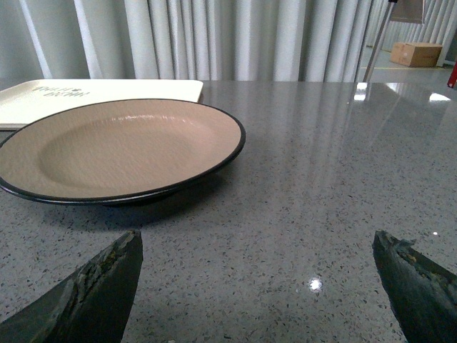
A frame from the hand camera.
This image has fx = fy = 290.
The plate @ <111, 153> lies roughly 0.25 meters from the fingertips.
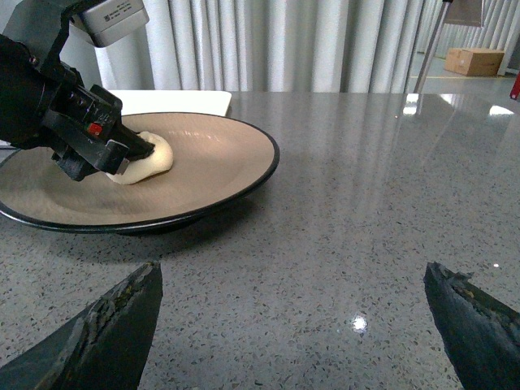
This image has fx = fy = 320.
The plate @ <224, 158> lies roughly 0.23 meters from the fingertips.
